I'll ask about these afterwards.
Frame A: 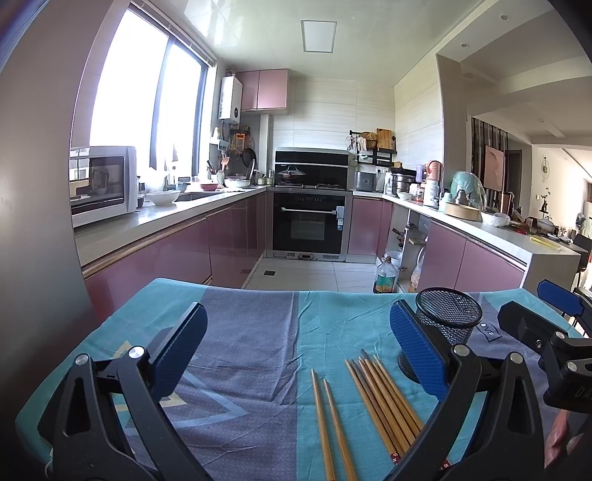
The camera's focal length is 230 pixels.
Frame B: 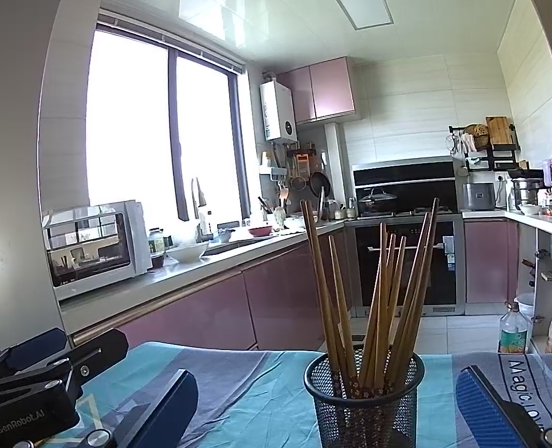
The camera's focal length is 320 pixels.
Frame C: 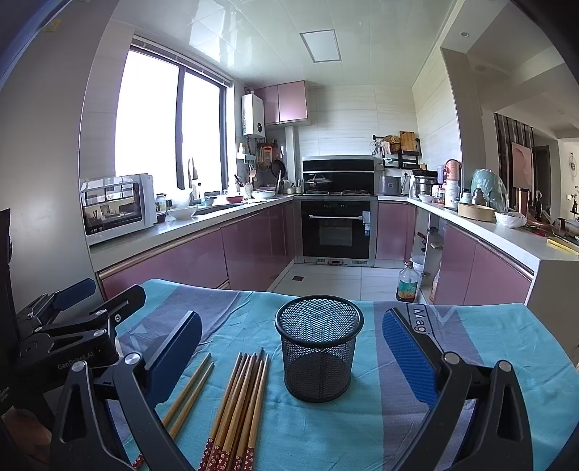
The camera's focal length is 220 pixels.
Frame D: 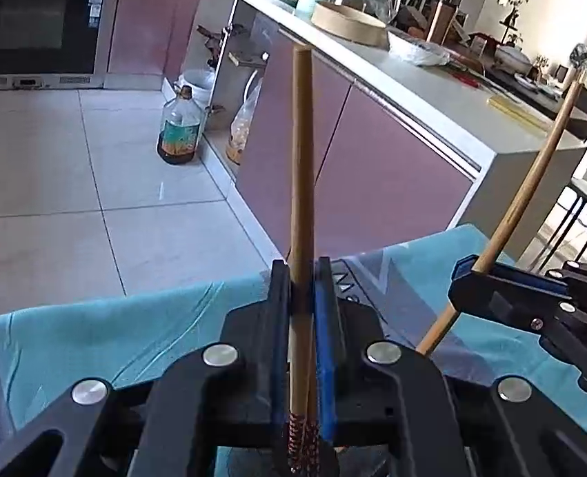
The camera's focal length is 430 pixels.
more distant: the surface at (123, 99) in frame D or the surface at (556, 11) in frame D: The surface at (556, 11) in frame D.
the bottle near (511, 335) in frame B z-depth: 126 cm.
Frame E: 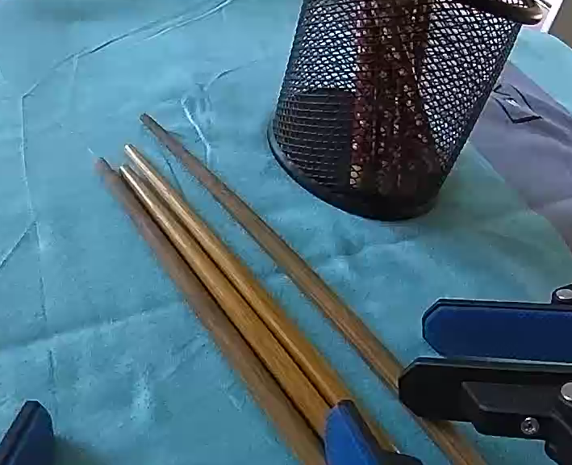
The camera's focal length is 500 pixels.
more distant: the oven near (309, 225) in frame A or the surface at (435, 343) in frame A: The oven near (309, 225) in frame A.
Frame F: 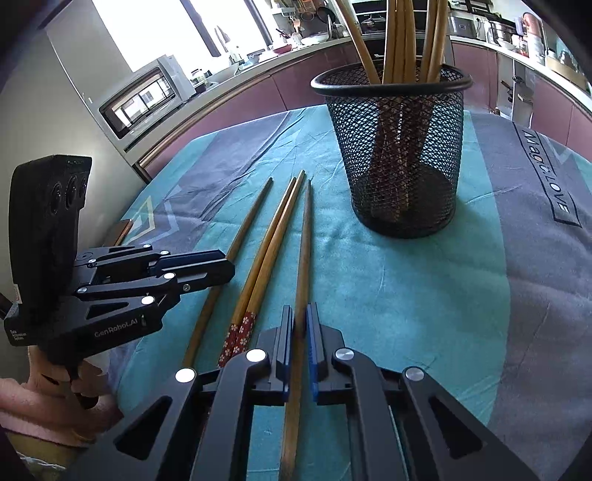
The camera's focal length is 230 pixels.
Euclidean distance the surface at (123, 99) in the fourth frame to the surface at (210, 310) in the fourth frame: 206 cm.
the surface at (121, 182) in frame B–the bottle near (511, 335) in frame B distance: 221 cm.
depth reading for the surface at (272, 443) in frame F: 9 cm.
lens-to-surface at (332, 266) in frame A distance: 240 cm.
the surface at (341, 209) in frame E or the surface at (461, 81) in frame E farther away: The surface at (341, 209) in frame E.
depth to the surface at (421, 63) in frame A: 153 cm.
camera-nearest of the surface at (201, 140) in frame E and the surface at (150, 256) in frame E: The surface at (150, 256) in frame E.
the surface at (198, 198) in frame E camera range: 18 cm.
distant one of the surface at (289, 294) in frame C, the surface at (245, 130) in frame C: The surface at (245, 130) in frame C.
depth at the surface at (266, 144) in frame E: 21 cm.
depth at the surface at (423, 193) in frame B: 249 cm.
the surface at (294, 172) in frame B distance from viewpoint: 289 cm.
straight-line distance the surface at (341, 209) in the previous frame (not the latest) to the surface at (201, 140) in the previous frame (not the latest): 6 cm.
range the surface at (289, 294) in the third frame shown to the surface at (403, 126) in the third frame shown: 248 cm.
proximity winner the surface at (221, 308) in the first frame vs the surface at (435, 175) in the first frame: The surface at (221, 308) in the first frame.
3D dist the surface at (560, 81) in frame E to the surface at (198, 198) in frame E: 39 cm.
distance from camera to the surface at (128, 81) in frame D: 215 cm.
